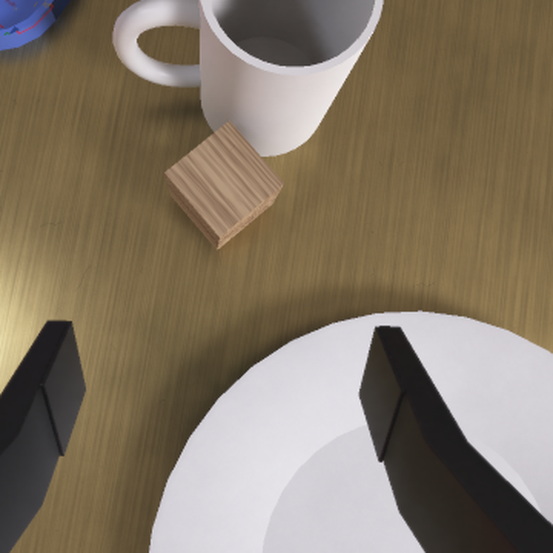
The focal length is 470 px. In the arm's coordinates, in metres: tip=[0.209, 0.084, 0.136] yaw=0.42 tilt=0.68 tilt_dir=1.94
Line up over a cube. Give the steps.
Cube: at (223, 185)
Spot straight below the gripper: (210, 336)
Error right in the image ≈ 0.004 m
Error up in the image ≈ 0.067 m
Image right, in the arm's axes = (cos(yaw), sin(yaw)) = (cos(0.42), sin(0.42)) = (0.913, 0.408)
Image up, in the arm's axes = (-sin(yaw), cos(yaw)) = (-0.408, 0.913)
Move = error right * image right + error up * image up = 0.004 * (0.913, 0.408) + 0.067 * (-0.408, 0.913) = (-0.024, 0.063) m
Target = tip + move = (0.209, 0.084) + (-0.024, 0.063) = (0.185, 0.147) m
Distance to move = sqrt((-0.024)^2 + 0.063^2) = 0.067 m
Lined up already (within 0.02 m)? 0.067 >= 0.02, so no
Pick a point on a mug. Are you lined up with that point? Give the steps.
Mug: at (245, 80)
Spot straight below the gripper: (210, 336)
Error right in the image ≈ 0.010 m
Error up in the image ≈ 0.098 m
Image right, in the arm's axes = (cos(yaw), sin(yaw)) = (cos(0.42), sin(0.42)) = (0.913, 0.408)
Image up, in the arm's axes = (-sin(yaw), cos(yaw)) = (-0.408, 0.913)
Move = error right * image right + error up * image up = 0.010 * (0.913, 0.408) + 0.098 * (-0.408, 0.913) = (-0.031, 0.094) m
Target = tip + move = (0.209, 0.084) + (-0.031, 0.094) = (0.178, 0.178) m
Distance to move = sqrt((-0.031)^2 + 0.094^2) = 0.099 m
Lined up (within 0.02 m)? 0.099 >= 0.02, so no
